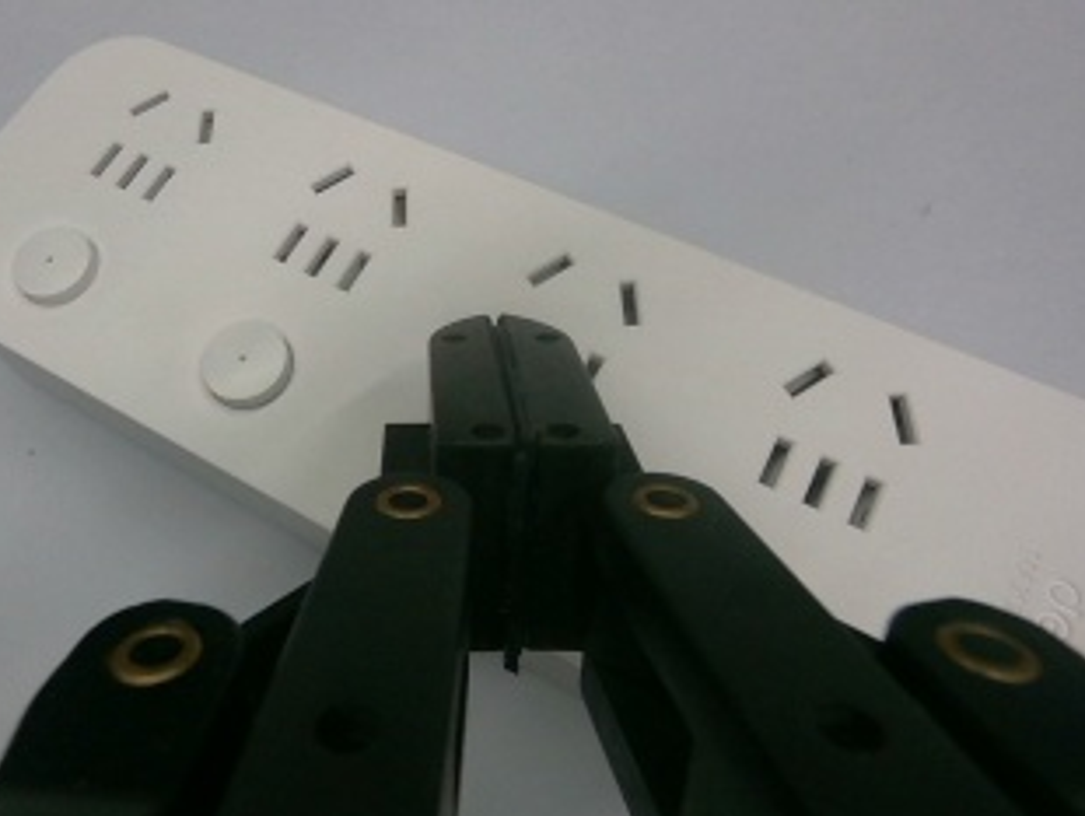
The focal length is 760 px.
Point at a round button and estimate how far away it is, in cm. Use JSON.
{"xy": [246, 355], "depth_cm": 12.0}
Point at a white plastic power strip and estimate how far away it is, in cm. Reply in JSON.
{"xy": [201, 239], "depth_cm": 13.1}
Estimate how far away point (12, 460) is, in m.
0.155
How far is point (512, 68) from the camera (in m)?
0.178
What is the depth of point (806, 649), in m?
0.058
